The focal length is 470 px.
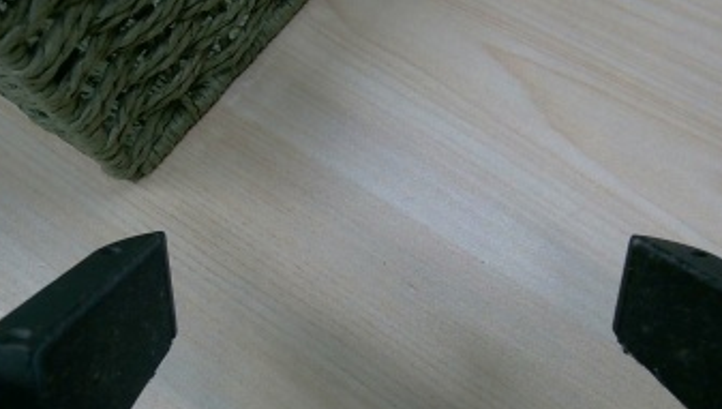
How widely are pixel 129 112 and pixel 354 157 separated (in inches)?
2.66

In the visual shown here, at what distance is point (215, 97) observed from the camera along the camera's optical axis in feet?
0.510

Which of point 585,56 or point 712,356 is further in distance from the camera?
point 585,56

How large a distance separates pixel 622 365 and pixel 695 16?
0.134m

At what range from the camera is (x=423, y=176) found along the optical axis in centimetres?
15.1

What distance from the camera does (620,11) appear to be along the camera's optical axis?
0.579ft

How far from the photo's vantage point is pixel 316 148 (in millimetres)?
154

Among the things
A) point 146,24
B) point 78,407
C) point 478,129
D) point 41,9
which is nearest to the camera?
point 78,407

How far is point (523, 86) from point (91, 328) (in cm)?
15.0

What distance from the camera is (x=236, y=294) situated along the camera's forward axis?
137 millimetres

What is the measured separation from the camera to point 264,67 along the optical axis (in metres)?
0.166

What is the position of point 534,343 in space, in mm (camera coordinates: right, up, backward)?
(50, -40, -133)

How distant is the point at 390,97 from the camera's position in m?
0.162

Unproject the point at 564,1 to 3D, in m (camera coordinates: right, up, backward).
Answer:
(0.076, 0.076, -0.178)

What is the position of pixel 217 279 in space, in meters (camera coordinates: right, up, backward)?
(-0.043, -0.023, -0.138)

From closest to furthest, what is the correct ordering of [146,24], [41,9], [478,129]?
[41,9]
[146,24]
[478,129]

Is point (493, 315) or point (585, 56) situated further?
point (585, 56)

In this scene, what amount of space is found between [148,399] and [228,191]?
65 mm

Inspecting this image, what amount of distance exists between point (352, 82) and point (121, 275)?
113mm

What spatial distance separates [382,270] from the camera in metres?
0.140

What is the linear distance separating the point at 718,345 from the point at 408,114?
110 millimetres

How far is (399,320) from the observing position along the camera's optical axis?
0.442 ft

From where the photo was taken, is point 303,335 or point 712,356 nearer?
point 712,356
